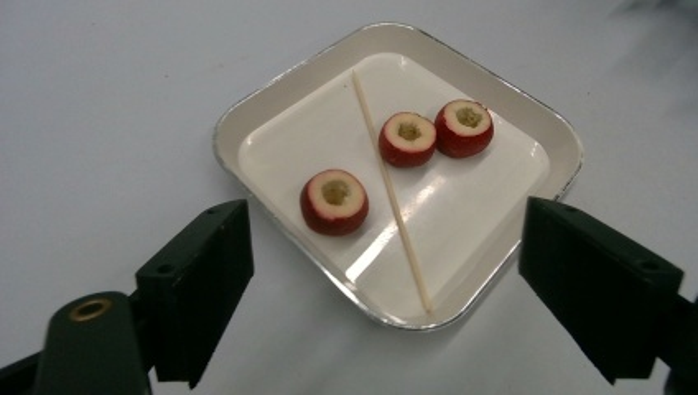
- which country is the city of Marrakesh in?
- Marrakesh is in Morocco.
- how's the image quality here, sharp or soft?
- A bit soft and grainy
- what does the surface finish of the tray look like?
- It looks smooth and glossy, with a bright reflection of light on it.
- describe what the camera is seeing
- A white tray on a pale surface holds three hollowed-out red round pieces and a thin wooden stick, with dark gripper fingers at the sides.
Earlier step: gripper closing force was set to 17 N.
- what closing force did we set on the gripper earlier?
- The gripper closing force was set to 17 N.
- Tell me how far into the scene the skewer at (392, 198) sits, measured from the camera. (Unit: centimeters)
- Approx. 18.2 cm
